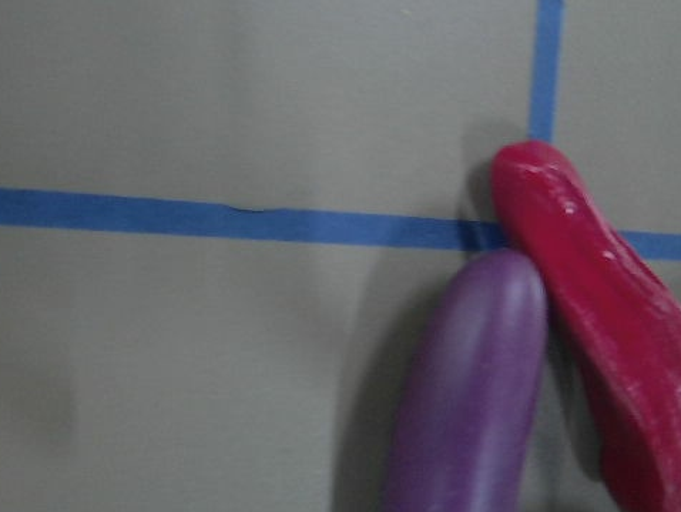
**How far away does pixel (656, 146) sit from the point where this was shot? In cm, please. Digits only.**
23.4

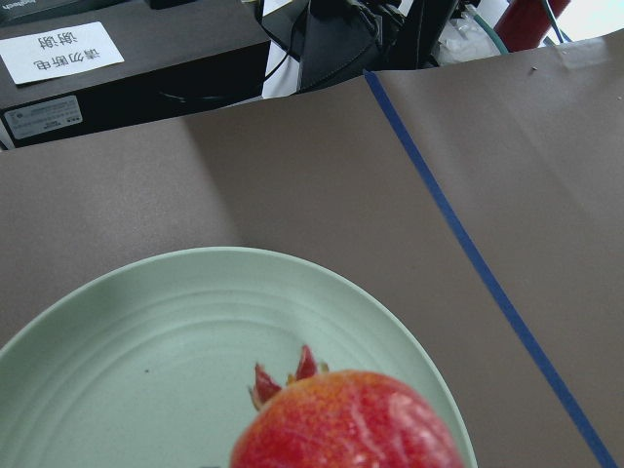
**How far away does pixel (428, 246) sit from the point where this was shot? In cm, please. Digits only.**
30.3

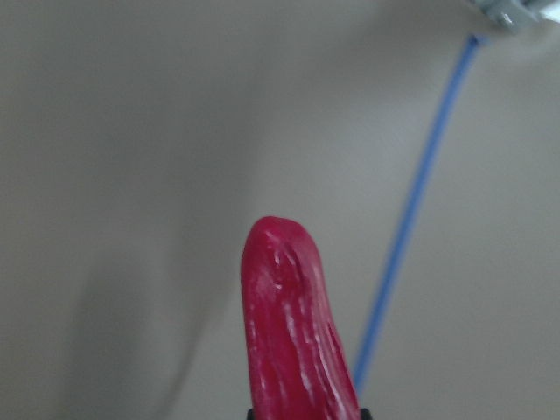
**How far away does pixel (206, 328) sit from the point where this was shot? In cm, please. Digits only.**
24.1

